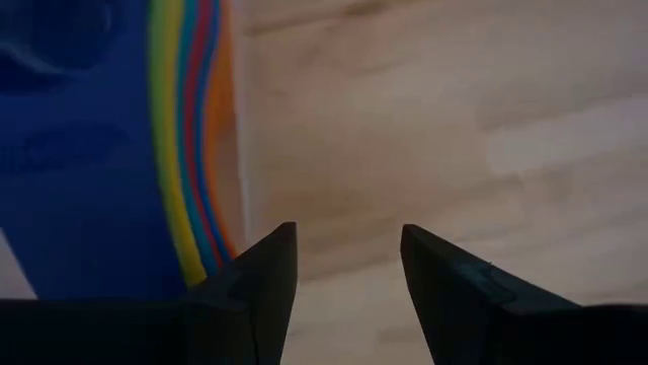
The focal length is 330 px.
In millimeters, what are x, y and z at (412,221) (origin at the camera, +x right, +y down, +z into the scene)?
(40, 16, 151)

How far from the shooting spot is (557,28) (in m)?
0.152

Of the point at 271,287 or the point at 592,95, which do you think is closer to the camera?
the point at 271,287

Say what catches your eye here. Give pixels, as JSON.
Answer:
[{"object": "measuring cups", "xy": [91, 152]}]

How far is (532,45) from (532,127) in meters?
0.038

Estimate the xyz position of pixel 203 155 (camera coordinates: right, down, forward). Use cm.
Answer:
(-5.6, -1.4, 14.8)

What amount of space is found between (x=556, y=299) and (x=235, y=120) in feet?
0.430

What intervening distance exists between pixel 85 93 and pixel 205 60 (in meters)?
0.053

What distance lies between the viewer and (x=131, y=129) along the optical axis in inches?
5.59

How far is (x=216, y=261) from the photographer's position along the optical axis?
0.148 metres

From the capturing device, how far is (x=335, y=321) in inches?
5.93

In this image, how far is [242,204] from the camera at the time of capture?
5.84 inches

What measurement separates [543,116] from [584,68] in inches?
1.19

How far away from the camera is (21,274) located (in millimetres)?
144

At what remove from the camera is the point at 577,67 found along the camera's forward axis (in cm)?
15.3

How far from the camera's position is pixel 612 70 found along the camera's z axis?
6.04 inches
